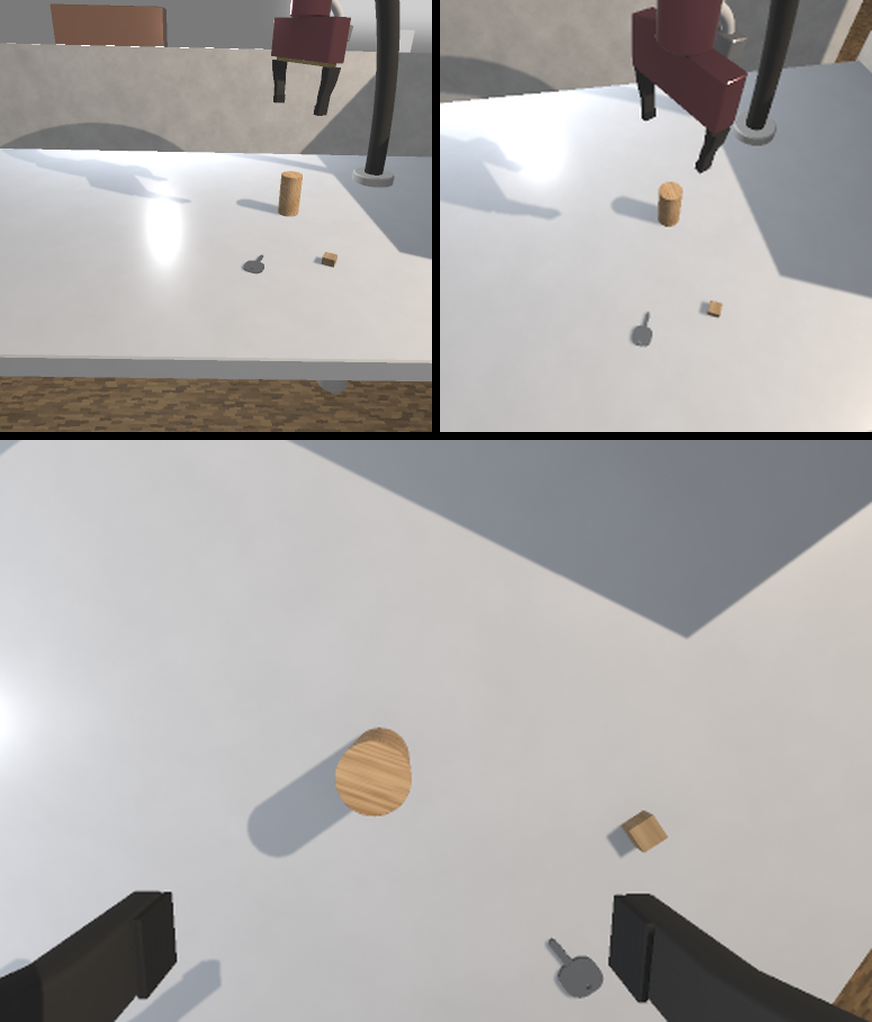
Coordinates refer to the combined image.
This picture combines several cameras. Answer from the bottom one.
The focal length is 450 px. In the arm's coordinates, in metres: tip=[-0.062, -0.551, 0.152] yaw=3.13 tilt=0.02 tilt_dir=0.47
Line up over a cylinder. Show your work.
Cylinder: at (374, 773)
Where the gripper would land: (396, 802)
Error right in the image ≈ -0.011 m
Error up in the image ≈ 0.015 m
Image right, in the arm's axes = (cos(yaw), sin(yaw)) = (cos(3.13), sin(3.13)) = (-1.000, 0.012)
Image up, in the arm's axes = (-sin(yaw), cos(yaw)) = (-0.012, -1.000)
Move = error right × image right + error up × image up = -0.011 × (-1.000, 0.012) + 0.015 × (-0.012, -1.000) = (0.011, -0.015) m
Target = tip + move = (-0.062, -0.551) + (0.011, -0.015) = (-0.051, -0.566) m
Distance to move = √(0.011² + (-0.015)²) = 0.019 m
Already lined up (within 0.02 m)? 0.019 < 0.02, so yes
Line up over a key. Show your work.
Key: at (576, 974)
Where the gripper would land: (396, 802)
Error right in the image ≈ 0.127 m
Error up in the image ≈ -0.141 m
Image right, in the arm's axes = (cos(yaw), sin(yaw)) = (cos(3.13), sin(3.13)) = (-1.000, 0.012)
Image up, in the arm's axes = (-sin(yaw), cos(yaw)) = (-0.012, -1.000)
Move = error right × image right + error up × image up = 0.127 × (-1.000, 0.012) + (-0.141) × (-0.012, -1.000) = (-0.125, 0.143) m
Target = tip + move = (-0.062, -0.551) + (-0.125, 0.143) = (-0.187, -0.408) m
Distance to move = √((-0.125)² + 0.143²) = 0.190 m
Already lined up (within 0.02 m)? 0.190 ≥ 0.02, so no
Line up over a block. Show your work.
Block: at (643, 831)
Where the gripper would land: (396, 802)
Error right in the image ≈ 0.158 m
Error up in the image ≈ -0.033 m
Image right, in the arm's axes = (cos(yaw), sin(yaw)) = (cos(3.13), sin(3.13)) = (-1.000, 0.012)
Image up, in the arm's axes = (-sin(yaw), cos(yaw)) = (-0.012, -1.000)
Move = error right × image right + error up × image up = 0.158 × (-1.000, 0.012) + (-0.033) × (-0.012, -1.000) = (-0.158, 0.035) m
Target = tip + move = (-0.062, -0.551) + (-0.158, 0.035) = (-0.220, -0.516) m
Distance to move = √((-0.158)² + 0.035²) = 0.162 m
Already lined up (within 0.02 m)? 0.162 ≥ 0.02, so no
